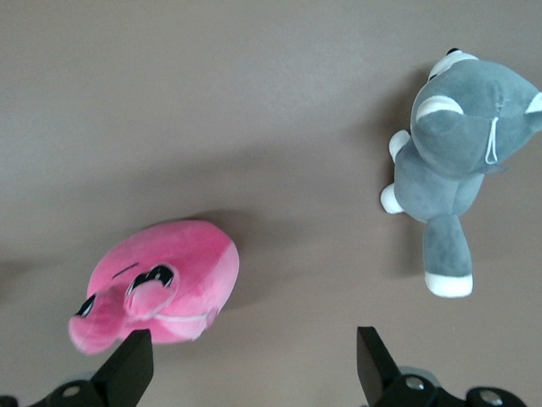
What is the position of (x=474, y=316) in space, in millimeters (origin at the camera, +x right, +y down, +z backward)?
(318, 175, -528)

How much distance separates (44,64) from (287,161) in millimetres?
333

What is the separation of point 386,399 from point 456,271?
336 mm

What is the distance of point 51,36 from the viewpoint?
43.5cm

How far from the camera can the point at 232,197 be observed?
48.4 centimetres

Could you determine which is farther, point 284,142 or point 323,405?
point 323,405

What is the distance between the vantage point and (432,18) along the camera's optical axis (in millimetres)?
427

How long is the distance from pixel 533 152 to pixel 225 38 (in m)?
0.44

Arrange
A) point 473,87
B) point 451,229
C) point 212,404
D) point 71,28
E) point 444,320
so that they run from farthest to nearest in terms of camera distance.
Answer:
point 212,404, point 444,320, point 71,28, point 451,229, point 473,87

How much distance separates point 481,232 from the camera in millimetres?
495

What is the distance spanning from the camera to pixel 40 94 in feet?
1.48

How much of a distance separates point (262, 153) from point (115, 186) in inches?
8.20

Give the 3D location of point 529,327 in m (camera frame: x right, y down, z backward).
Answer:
(0.408, 0.196, -0.533)

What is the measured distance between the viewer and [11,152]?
470 mm

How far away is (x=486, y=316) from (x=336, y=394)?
269 millimetres

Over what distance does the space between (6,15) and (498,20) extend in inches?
23.90

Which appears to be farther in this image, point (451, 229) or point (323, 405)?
point (323, 405)

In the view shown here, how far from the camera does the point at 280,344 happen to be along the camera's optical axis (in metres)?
0.54

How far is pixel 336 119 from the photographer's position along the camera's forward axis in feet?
1.50

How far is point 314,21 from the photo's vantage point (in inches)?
16.92

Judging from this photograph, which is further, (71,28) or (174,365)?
(174,365)

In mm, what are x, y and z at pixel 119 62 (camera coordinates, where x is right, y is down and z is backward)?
(-192, -179, -442)

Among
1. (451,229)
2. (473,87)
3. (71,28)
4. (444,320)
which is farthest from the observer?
(444,320)
